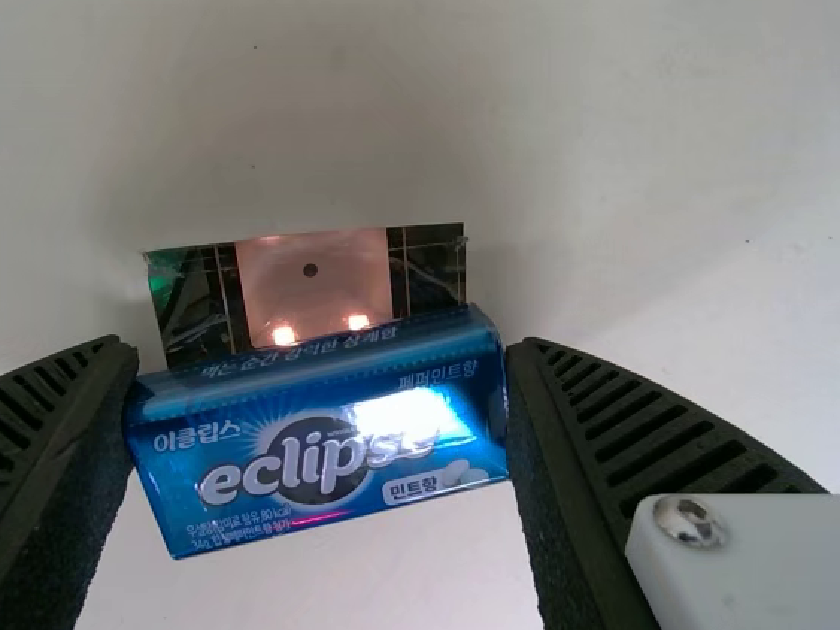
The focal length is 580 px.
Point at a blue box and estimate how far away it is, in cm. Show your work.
Location: (261, 445)
Edges: (139, 471), (503, 388)
Span in pixels = √((503 − 139)² + (471 − 388)²) = 373 px
Real span ≈ 7.4 cm
Depth = focal length × real span / span in pixels = 580 × 7.4 / 373 = 11.5 cm
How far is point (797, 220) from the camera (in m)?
0.127
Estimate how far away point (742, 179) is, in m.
0.123
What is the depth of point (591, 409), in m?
0.095
